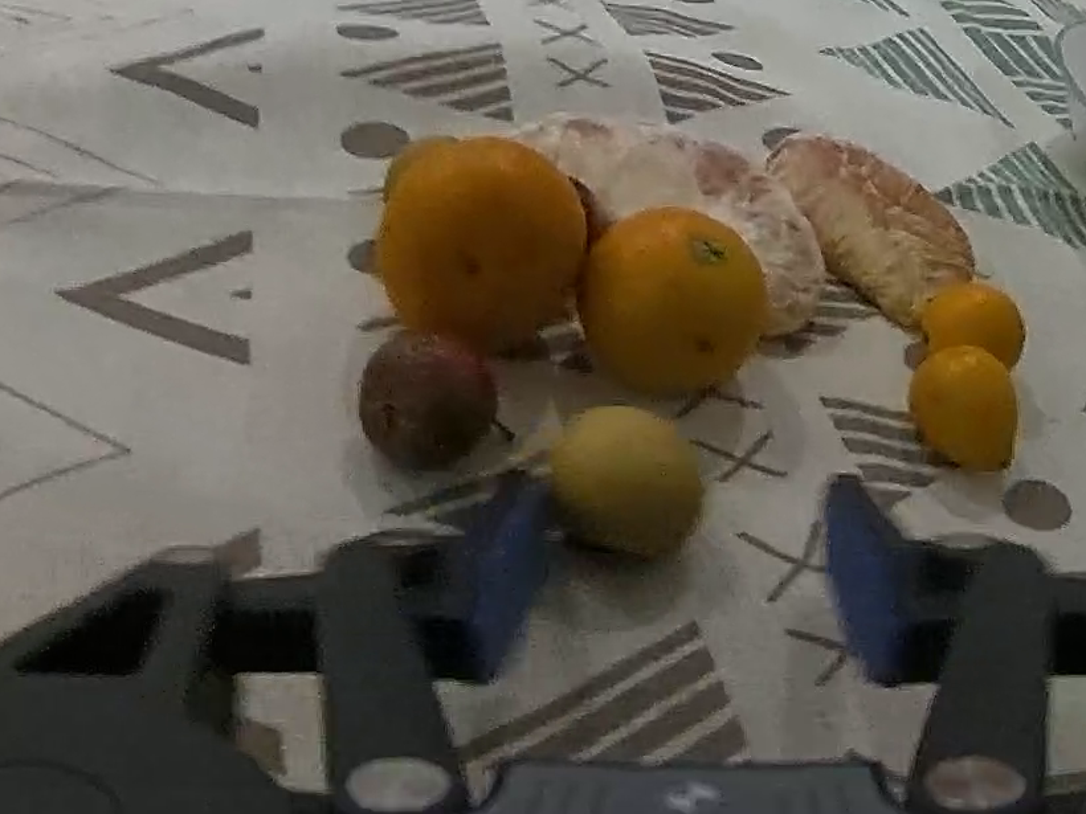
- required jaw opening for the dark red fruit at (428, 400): 2.5 centimetres
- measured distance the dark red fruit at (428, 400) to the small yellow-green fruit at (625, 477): 3.7 centimetres
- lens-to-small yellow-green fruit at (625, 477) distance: 15.9 centimetres
